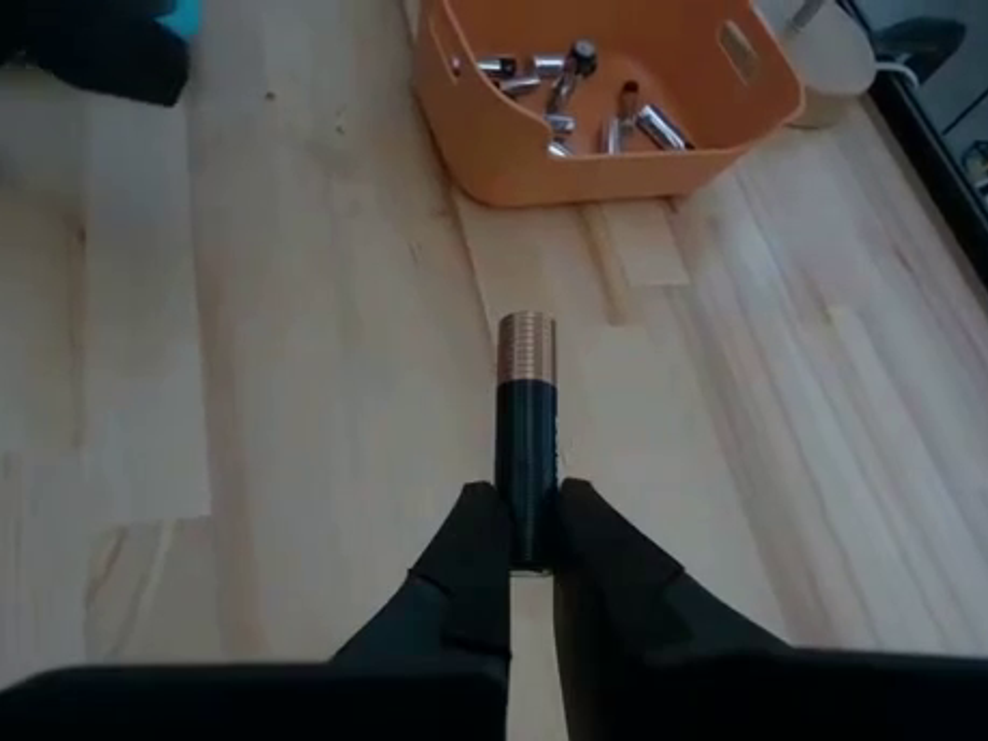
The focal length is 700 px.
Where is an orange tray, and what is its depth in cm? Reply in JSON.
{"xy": [694, 46], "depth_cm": 44.7}
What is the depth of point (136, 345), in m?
0.299
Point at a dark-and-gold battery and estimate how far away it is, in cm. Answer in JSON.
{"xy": [528, 354], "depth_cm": 11.4}
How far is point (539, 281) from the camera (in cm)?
37.8
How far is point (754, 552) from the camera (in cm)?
33.9
